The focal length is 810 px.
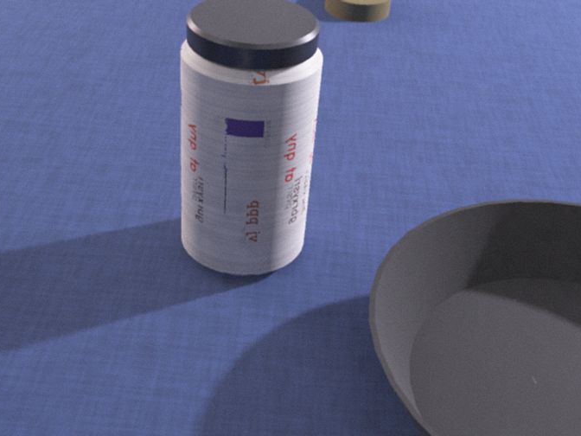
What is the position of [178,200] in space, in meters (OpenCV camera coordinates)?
(-0.075, -0.012, 0.550)

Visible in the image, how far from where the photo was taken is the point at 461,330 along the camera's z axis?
460 millimetres

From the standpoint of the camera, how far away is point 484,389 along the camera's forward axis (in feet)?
1.393

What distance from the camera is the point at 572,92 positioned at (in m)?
0.731

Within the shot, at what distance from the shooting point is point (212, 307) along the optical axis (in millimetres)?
466

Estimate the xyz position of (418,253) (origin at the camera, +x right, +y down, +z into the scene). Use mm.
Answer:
(73, 20, 465)

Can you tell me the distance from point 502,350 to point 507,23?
504 millimetres

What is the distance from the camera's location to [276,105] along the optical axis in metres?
0.420

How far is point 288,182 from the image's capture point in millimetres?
455

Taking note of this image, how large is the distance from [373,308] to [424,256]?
73 millimetres

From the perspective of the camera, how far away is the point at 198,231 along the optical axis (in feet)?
1.561

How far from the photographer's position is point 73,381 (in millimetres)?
414

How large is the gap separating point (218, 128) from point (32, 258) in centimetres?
15.0

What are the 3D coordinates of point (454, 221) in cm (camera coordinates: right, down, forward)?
(9.7, 0.2, 48.3)

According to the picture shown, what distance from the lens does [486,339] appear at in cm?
45.6
